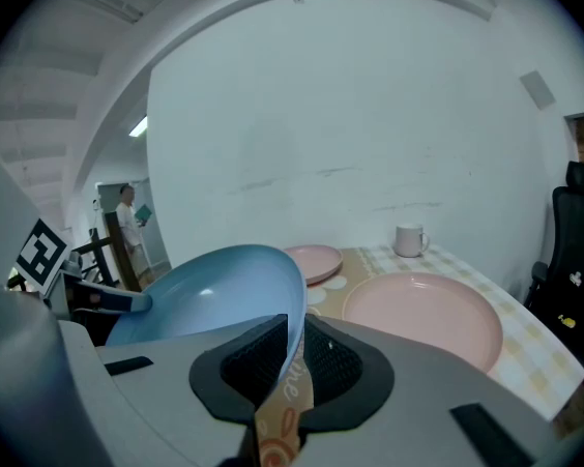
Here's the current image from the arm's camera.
**How much distance separates the camera from point x=416, y=137 (cm)? Tell me briefly.**
41.9 centimeters or so.

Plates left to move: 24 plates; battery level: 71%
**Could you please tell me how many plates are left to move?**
There are 24 plates left to move.

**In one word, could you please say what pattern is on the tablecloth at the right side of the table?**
Checkered

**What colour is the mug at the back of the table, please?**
The mug is white.

**I'd like to know which is nearer the camera: point x=288, y=224 or the mug seen at x=408, y=240. Tell me briefly.**
the mug seen at x=408, y=240

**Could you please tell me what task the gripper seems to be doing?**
Picking up or placing a plate

